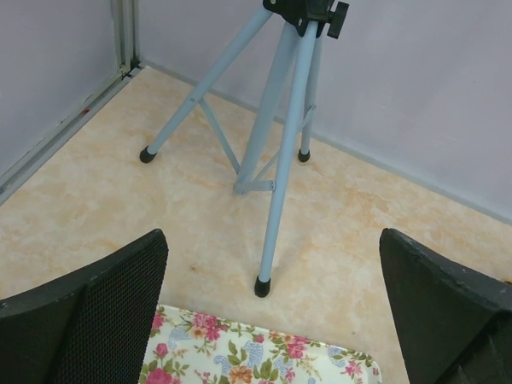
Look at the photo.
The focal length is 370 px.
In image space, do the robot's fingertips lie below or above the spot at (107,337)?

Above

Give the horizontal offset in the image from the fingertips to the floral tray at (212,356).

Left by 65 millimetres

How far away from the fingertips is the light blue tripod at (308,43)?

Approximately 207 millimetres

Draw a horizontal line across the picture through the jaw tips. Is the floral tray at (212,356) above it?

No

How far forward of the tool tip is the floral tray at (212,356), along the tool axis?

Approximately 38 millimetres

